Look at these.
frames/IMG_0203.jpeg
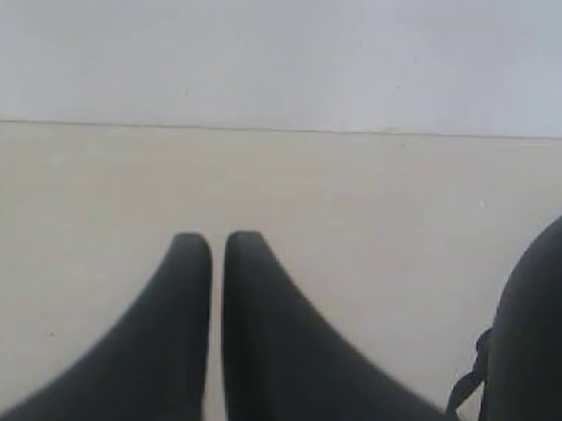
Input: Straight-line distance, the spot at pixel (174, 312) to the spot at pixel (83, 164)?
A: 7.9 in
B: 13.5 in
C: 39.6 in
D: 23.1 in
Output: D: 23.1 in
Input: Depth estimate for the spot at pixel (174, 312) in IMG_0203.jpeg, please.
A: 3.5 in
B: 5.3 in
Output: A: 3.5 in
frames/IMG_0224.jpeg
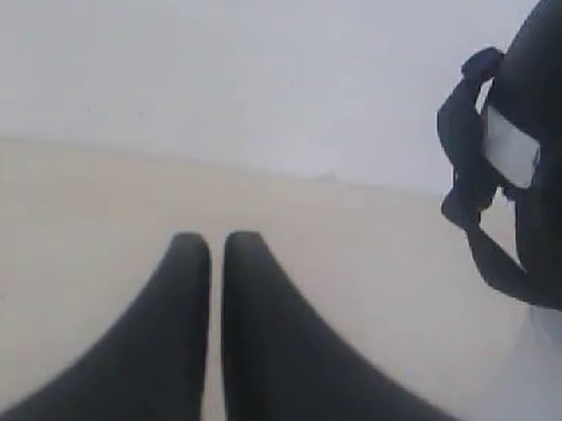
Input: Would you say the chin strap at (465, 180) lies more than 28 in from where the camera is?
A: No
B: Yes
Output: A: No
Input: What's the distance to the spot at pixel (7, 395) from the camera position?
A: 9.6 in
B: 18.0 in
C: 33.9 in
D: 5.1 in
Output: B: 18.0 in
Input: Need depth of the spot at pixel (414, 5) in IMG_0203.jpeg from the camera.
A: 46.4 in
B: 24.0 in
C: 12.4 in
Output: B: 24.0 in
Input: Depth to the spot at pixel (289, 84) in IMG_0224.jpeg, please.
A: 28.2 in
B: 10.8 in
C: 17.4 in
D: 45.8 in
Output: A: 28.2 in
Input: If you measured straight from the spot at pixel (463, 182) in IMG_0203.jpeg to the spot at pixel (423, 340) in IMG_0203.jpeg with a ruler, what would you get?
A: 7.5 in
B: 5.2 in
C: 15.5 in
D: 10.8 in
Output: A: 7.5 in
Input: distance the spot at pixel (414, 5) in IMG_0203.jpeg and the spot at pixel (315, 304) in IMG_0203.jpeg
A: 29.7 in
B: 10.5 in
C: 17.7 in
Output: B: 10.5 in
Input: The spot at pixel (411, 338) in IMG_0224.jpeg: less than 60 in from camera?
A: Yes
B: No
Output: A: Yes
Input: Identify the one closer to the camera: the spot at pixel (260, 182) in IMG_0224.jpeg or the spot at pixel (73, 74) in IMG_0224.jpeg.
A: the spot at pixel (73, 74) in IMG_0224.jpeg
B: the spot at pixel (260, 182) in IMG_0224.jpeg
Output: A: the spot at pixel (73, 74) in IMG_0224.jpeg
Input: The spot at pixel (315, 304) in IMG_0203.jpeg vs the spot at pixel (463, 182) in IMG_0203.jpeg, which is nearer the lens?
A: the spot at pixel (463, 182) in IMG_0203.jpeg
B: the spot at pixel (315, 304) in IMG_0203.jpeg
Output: B: the spot at pixel (315, 304) in IMG_0203.jpeg
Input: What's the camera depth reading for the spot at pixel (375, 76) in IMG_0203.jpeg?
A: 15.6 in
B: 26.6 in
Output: B: 26.6 in
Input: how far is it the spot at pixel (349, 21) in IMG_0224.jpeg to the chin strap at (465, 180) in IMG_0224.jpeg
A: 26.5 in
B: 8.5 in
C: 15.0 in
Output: C: 15.0 in
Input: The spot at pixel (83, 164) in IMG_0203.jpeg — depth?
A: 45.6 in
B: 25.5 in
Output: B: 25.5 in
